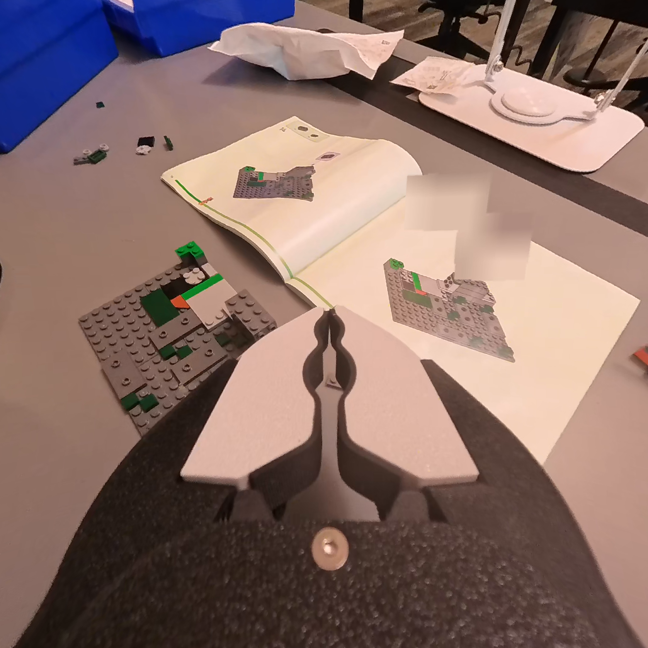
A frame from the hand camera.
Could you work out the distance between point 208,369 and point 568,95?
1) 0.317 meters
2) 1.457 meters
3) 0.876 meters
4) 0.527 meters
4
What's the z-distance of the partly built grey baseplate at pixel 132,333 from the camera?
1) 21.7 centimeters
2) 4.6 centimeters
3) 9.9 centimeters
1
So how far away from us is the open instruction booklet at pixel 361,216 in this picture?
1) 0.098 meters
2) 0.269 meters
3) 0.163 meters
2
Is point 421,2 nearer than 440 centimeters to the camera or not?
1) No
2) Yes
2
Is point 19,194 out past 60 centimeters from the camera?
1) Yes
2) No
2
